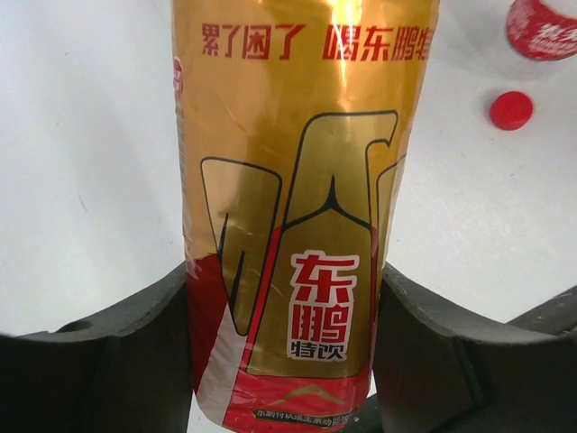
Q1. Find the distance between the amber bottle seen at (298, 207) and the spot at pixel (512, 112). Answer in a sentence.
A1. From the amber bottle seen at (298, 207) to the spot at pixel (512, 112) it is 296 mm.

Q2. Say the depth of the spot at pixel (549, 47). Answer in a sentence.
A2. Measured from the camera, the spot at pixel (549, 47) is 252 mm away.

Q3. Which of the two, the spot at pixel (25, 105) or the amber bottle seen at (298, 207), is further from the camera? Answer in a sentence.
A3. Measured from the camera, the farther of the spot at pixel (25, 105) and the amber bottle seen at (298, 207) is the spot at pixel (25, 105).

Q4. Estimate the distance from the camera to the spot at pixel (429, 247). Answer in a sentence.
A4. Seen from the camera, the spot at pixel (429, 247) lies at a depth of 307 mm.

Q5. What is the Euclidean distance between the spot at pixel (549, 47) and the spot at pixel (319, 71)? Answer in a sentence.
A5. Between the spot at pixel (549, 47) and the spot at pixel (319, 71), the distance is 271 mm.

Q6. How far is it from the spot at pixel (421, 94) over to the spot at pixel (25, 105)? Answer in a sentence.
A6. The spot at pixel (25, 105) lies at a distance from the spot at pixel (421, 94) of about 470 mm.

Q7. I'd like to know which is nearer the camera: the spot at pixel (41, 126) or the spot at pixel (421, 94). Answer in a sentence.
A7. Of the spot at pixel (41, 126) and the spot at pixel (421, 94), the lower depth value goes to the spot at pixel (421, 94).

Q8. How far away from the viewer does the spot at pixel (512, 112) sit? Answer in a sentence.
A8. The depth of the spot at pixel (512, 112) is 296 mm.

